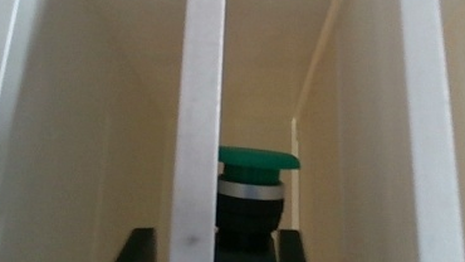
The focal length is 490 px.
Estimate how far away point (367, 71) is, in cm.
18.9
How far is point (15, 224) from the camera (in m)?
0.159
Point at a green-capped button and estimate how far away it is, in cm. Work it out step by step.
Pixel: (255, 166)
Endpoints: (256, 185), (260, 150)
Size in pixels = sqrt((260 - 256)**2 + (185 - 150)**2) = 35 px
Physical size ~ 1.4 cm
Depth = focal length * physical size / size in pixels = 490 * 1.4 / 35 = 19.6 cm
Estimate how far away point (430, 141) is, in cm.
13.7
